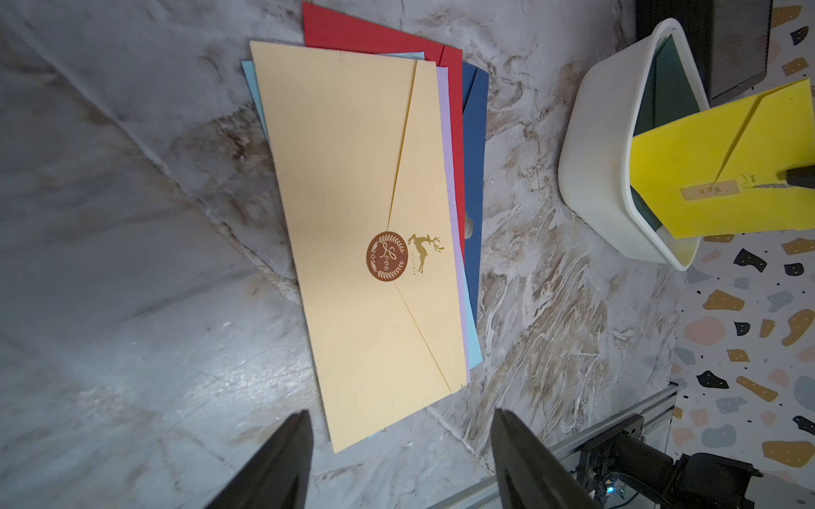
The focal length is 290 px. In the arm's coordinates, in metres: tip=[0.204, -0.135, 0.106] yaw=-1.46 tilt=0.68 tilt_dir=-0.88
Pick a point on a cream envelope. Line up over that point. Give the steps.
Cream envelope: at (361, 228)
Where the gripper would land: (315, 336)
Error right in the image ≈ 0.031 m
Error up in the image ≈ 0.061 m
Image right, in the arm's axes = (cos(yaw), sin(yaw)) = (cos(-1.46), sin(-1.46)) = (0.111, -0.994)
Image up, in the arm's axes = (-sin(yaw), cos(yaw)) = (0.994, 0.111)
Move = error right * image right + error up * image up = 0.031 * (0.111, -0.994) + 0.061 * (0.994, 0.111) = (0.064, -0.024) m
Goal = tip + move = (0.204, -0.135) + (0.064, -0.024) = (0.268, -0.159) m
Distance to move = sqrt(0.064^2 + (-0.024)^2) = 0.068 m
Lined up already (within 0.02 m)? 0.068 >= 0.02, so no
